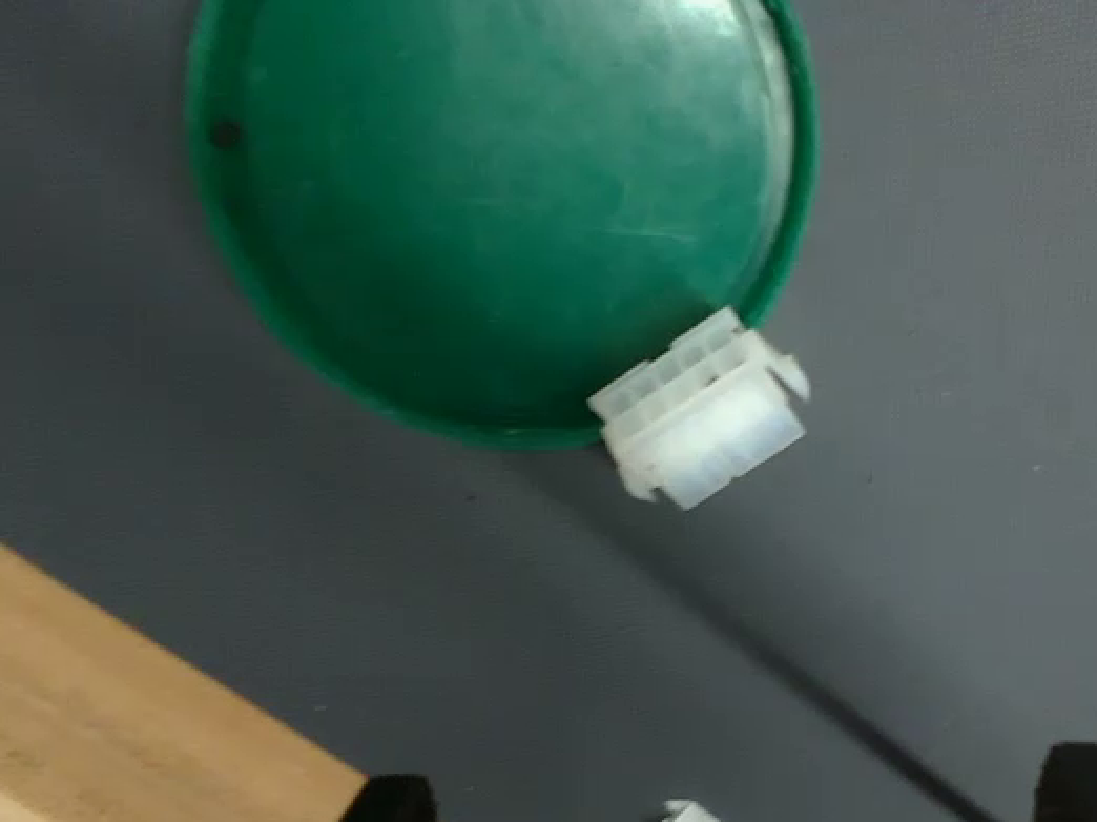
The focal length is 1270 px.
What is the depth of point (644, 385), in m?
0.182
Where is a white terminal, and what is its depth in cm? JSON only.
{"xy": [698, 415], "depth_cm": 17.9}
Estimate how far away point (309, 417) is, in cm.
19.9
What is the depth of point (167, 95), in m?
0.182
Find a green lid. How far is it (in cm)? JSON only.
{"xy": [478, 204], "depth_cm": 18.4}
